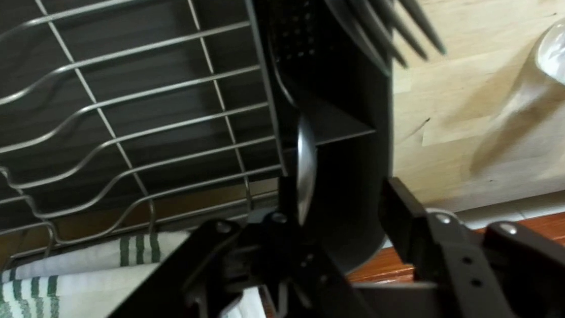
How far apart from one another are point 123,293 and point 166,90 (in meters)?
0.146

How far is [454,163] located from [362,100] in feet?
0.895

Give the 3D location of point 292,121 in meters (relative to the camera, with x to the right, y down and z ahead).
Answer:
(0.005, -0.017, 0.172)

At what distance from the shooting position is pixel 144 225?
31.9 centimetres

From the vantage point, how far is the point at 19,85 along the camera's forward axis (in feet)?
0.804

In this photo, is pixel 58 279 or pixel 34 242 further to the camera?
pixel 34 242

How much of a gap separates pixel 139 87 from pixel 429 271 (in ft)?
0.738

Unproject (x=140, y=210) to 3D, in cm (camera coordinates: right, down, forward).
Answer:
(-12.3, 4.4, 31.8)

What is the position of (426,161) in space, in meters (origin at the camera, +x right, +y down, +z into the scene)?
(0.155, 0.002, 0.409)

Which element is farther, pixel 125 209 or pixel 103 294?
pixel 125 209

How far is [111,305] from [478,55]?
1.191 feet

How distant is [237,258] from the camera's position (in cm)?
11.4

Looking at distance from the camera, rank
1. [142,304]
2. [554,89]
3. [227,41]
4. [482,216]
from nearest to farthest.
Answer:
[142,304] → [227,41] → [554,89] → [482,216]

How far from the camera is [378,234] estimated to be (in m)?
0.229

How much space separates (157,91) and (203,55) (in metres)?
0.043

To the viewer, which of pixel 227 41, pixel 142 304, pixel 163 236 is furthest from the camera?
pixel 163 236

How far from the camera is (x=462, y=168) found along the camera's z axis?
0.424 m

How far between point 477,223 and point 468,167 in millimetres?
91

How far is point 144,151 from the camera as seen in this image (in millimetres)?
292

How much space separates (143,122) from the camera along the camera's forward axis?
0.911ft

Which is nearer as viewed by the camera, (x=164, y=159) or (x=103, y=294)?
(x=103, y=294)

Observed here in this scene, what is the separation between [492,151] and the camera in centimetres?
41.5

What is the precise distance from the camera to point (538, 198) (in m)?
0.474
